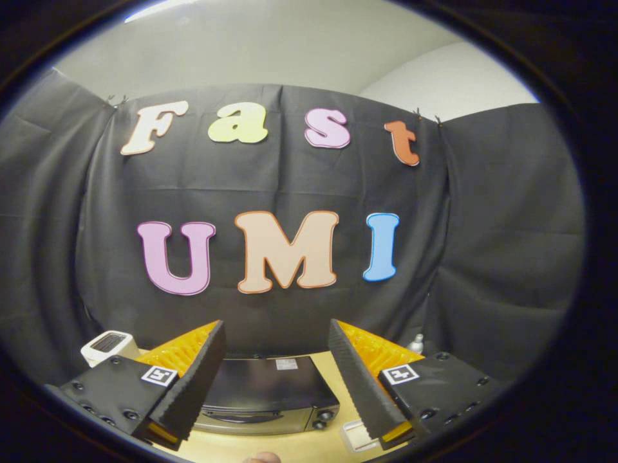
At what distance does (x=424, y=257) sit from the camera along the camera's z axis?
0.925 metres

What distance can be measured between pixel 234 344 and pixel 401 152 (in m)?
1.234

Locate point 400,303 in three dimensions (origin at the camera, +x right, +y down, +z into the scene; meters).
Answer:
(0.445, 0.378, 0.881)

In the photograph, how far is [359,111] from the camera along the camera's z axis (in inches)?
33.54

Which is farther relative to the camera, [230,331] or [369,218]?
[369,218]

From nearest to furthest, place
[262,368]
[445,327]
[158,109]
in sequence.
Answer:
[262,368] < [158,109] < [445,327]

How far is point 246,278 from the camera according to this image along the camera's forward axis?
0.695m

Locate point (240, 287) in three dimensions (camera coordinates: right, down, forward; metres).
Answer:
(-0.237, 0.224, 0.688)

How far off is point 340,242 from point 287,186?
309mm

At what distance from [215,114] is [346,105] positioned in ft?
1.973

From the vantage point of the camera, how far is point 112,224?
0.553m

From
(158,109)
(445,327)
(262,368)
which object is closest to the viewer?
(262,368)

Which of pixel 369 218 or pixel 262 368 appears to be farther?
pixel 369 218

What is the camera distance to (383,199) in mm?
860

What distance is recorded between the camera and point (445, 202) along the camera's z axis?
963 mm

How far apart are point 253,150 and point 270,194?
0.681ft

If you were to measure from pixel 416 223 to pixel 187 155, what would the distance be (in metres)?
1.035

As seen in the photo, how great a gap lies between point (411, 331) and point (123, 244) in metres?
1.411

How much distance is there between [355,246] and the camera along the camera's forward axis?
0.816m

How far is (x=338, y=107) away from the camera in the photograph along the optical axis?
82.2 centimetres

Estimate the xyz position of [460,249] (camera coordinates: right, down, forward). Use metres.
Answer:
(0.769, 0.089, 0.857)

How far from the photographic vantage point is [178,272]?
63.3 centimetres
